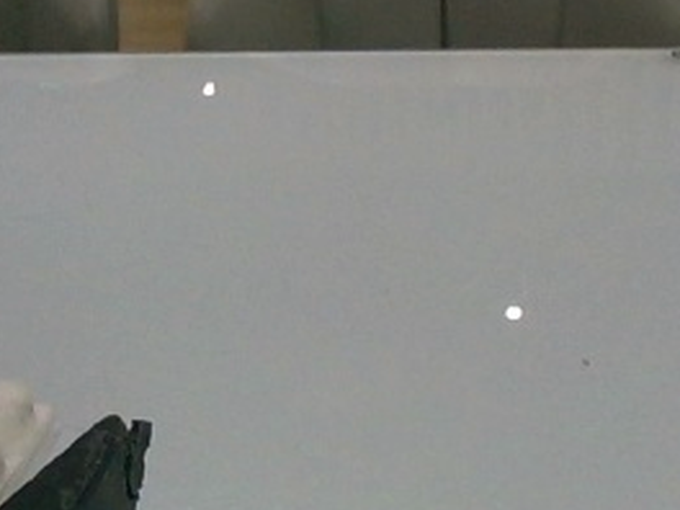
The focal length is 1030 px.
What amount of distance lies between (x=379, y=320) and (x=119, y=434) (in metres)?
0.472

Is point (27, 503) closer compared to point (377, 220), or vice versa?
point (27, 503)

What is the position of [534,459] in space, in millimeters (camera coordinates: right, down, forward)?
(90, 94, 471)

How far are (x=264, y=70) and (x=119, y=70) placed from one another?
12.5 centimetres

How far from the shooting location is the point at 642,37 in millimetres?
923

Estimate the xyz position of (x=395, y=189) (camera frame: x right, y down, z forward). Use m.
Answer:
(0.038, -0.045, 0.694)

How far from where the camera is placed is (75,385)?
1.771 ft

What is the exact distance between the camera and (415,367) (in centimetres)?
53.5

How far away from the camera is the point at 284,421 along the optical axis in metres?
0.505

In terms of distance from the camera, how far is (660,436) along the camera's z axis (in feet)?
1.567

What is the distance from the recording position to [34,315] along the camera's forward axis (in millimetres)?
597

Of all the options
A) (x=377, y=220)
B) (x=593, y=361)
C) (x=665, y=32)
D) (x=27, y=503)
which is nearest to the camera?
(x=27, y=503)

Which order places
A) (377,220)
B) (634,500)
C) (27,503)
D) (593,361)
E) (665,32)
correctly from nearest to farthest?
(27,503)
(634,500)
(593,361)
(377,220)
(665,32)

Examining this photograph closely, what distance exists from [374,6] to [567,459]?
0.631m

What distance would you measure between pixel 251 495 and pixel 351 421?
2.51 inches

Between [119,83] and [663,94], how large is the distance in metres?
0.450

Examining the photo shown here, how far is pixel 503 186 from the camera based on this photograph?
0.688m

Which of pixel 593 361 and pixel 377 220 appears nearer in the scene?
pixel 593 361

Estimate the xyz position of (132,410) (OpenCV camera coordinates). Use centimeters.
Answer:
(-10.1, 7.6, 52.1)

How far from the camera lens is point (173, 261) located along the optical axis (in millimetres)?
636

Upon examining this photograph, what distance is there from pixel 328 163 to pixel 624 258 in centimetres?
22.9

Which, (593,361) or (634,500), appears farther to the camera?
(593,361)

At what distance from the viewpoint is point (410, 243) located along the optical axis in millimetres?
636
